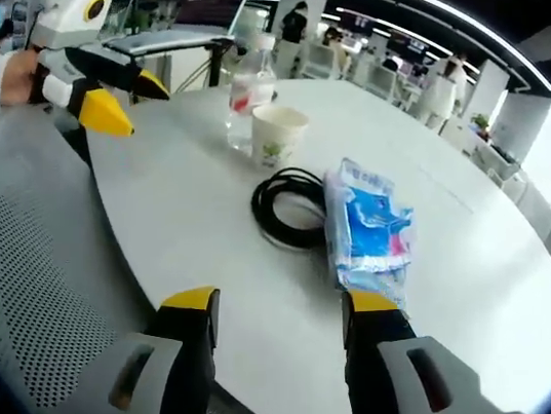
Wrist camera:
Operator: Find the real distance, not the image one, between the paper cup at x=278, y=126 and the bottle at x=252, y=84. Measure in centimetres.
Robot: My estimate is 7.2 cm.
Operator: Estimate depth: the bottle. Measure in centimetres.
Robot: Roughly 26.1 cm from the viewpoint.
Operator: Looking at the picture, what's the actual width of the paper cup, in centimetres?
Robot: Roughly 6.3 cm.
Operator: Please tell me the depth of the paper cup as seen from the camera. Measure in centimetres.
Robot: It's about 25.0 cm away.
